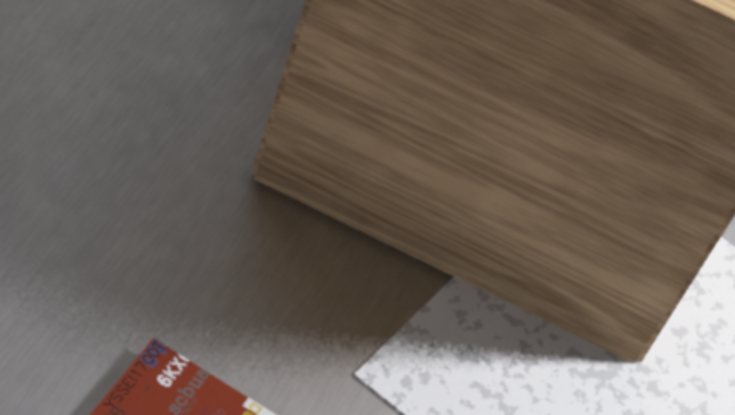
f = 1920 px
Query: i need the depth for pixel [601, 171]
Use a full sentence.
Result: The estimated depth of pixel [601, 171] from the camera is 108.3 centimeters.
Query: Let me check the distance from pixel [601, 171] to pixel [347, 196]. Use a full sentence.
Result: The actual distance between pixel [601, 171] and pixel [347, 196] is close to 17.4 centimeters.
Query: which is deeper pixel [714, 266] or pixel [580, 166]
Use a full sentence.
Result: Measured from the camera, the farther of pixel [714, 266] and pixel [580, 166] is pixel [714, 266].
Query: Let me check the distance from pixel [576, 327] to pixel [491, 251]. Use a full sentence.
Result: The estimated distance from pixel [491, 251] to pixel [576, 327] is 7.3 centimeters.
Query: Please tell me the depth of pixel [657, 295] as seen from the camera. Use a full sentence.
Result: In this image, the depth of pixel [657, 295] is roughly 113.5 centimeters.
